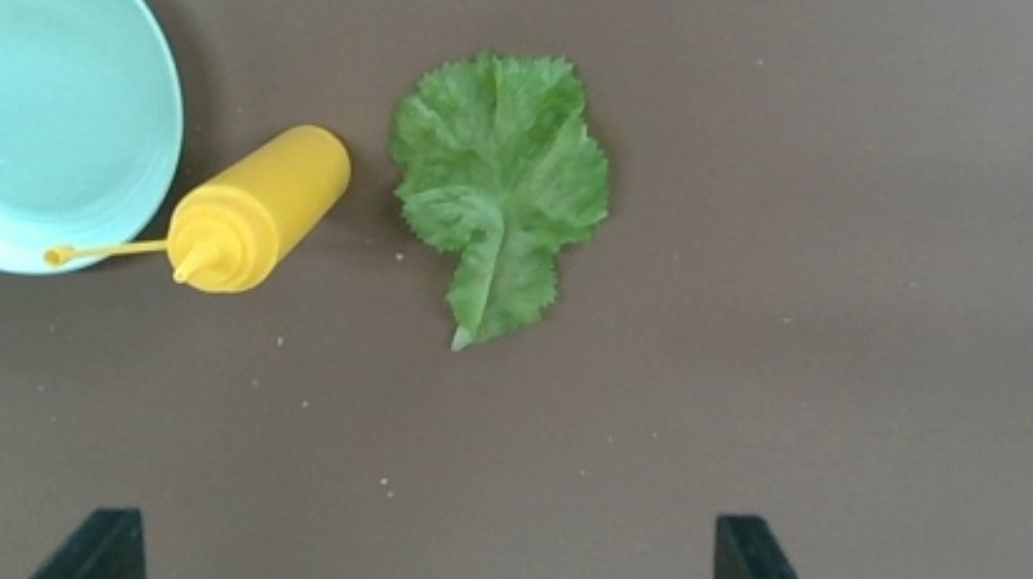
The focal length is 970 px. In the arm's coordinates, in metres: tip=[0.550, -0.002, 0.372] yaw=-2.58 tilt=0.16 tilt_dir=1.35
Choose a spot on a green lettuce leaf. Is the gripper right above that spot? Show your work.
Green lettuce leaf: at (500, 156)
Where the gripper would land: (551, 143)
Gap right in the picture ≈ -0.028 m
Gap up in the picture ≈ -0.007 m
Picture right, in the arm's axes = (cos(yaw), sin(yaw)) = (cos(-2.58), sin(-2.58)) = (-0.846, -0.533)
Picture up, in the arm's axes = (-sin(yaw), cos(yaw)) = (0.533, -0.846)
Move = gap right · picture right + gap up · picture up = -0.028 · (-0.846, -0.533) + (-0.007) · (0.533, -0.846) = (0.020, 0.021) m
New position = tip + move = (0.550, -0.002) + (0.020, 0.021) = (0.570, 0.019) m
Distance to move = √(0.020² + 0.021²) = 0.029 m
Lined up (within 0.02 m)? 0.029 ≥ 0.02, so no
